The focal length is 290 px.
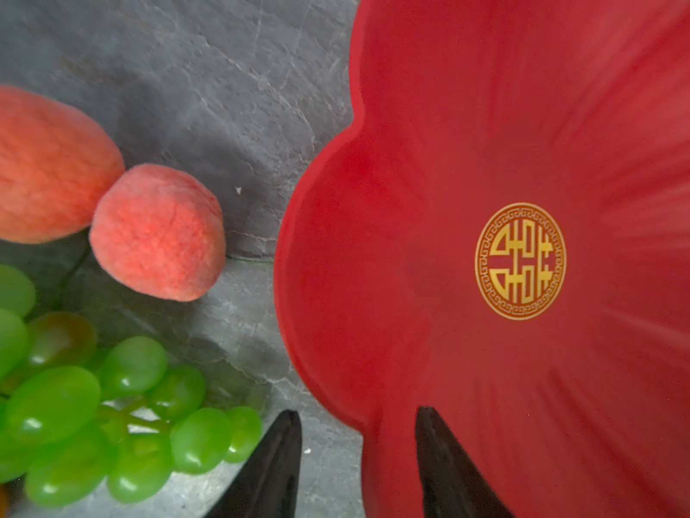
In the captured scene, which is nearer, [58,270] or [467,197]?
[58,270]

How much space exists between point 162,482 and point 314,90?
0.504ft

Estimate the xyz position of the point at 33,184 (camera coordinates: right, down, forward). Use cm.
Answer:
(-8.2, -1.9, 8.0)

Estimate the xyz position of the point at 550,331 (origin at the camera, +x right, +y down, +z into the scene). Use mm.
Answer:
(117, 39, 160)

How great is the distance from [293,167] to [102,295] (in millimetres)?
90

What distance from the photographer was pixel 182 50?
12.0 centimetres

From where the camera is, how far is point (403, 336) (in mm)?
126

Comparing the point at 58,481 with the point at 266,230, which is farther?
the point at 266,230

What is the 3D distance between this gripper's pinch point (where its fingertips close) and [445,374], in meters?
0.067

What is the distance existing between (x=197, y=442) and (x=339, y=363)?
0.057m

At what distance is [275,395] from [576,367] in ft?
0.545

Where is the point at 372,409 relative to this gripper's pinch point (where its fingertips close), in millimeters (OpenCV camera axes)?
(6, -3, 3)

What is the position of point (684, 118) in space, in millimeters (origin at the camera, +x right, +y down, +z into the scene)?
(179, -70, 146)

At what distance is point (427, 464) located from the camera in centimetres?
8.2

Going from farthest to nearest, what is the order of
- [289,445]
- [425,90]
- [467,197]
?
1. [467,197]
2. [425,90]
3. [289,445]

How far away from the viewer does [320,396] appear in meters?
0.083

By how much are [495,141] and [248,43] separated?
0.125 m

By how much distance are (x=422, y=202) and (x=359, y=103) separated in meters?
0.062

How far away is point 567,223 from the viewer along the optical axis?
161 mm

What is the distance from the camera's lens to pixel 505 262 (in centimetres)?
15.3

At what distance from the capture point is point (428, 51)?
0.347 ft

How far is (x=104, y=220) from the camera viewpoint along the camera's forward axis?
0.086 m

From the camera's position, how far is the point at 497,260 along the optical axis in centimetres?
15.2

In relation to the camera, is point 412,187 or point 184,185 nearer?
point 184,185

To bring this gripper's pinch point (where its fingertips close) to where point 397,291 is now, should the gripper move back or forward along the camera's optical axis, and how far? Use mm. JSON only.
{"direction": "forward", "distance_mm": 33}

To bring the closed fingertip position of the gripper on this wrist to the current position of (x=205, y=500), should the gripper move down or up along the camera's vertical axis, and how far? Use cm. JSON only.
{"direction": "down", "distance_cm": 4.9}

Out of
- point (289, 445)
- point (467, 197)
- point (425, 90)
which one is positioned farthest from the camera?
point (467, 197)
